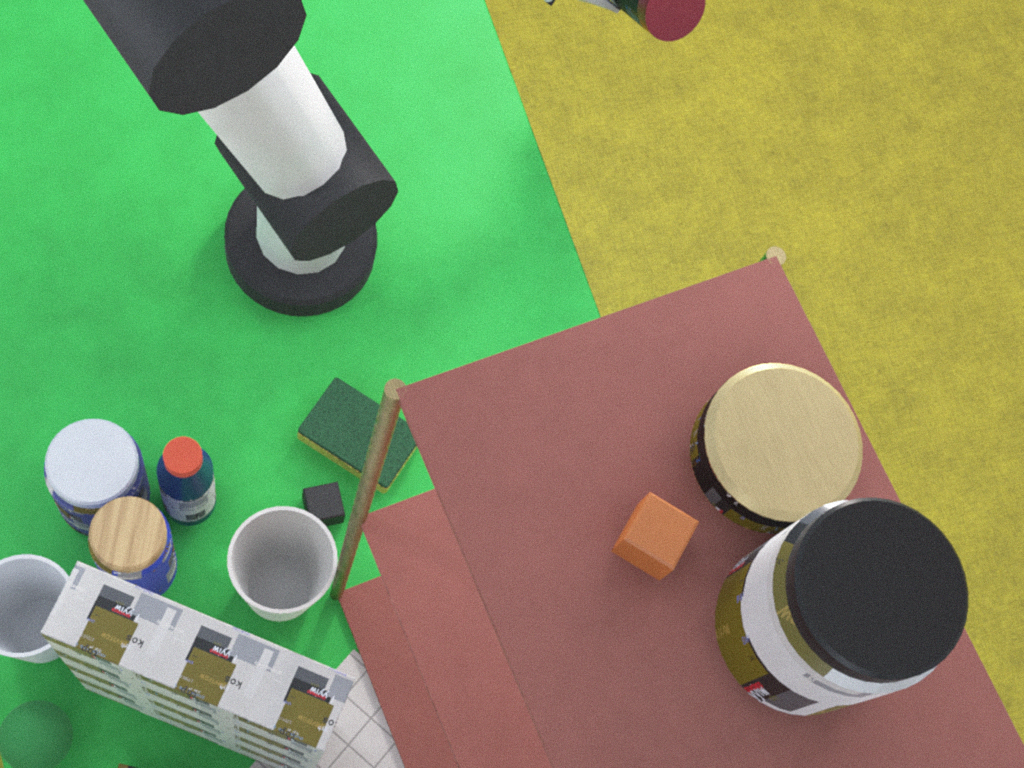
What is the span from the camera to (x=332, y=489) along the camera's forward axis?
1246mm

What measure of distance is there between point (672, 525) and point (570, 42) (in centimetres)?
160.9

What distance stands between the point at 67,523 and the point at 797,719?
0.729m

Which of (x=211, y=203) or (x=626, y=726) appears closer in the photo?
(x=626, y=726)

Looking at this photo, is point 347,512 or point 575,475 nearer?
point 575,475

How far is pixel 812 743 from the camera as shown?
0.713 meters

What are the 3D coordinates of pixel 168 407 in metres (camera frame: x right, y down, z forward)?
(-0.308, 0.021, 1.277)

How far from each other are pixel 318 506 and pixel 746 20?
53.31 inches

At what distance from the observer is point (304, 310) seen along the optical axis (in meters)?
1.310

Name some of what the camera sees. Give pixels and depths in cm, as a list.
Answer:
- jar (93,470): 113.8 cm

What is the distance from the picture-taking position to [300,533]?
1193mm

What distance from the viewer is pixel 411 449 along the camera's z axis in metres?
1.277

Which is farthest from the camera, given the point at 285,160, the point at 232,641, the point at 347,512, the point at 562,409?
the point at 347,512

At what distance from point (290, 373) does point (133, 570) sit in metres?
0.271

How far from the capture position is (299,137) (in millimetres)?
1040

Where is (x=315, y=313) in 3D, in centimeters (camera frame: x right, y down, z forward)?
(-18.2, -6.5, 132.1)

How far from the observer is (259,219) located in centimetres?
125.9

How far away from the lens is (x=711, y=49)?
7.357 ft
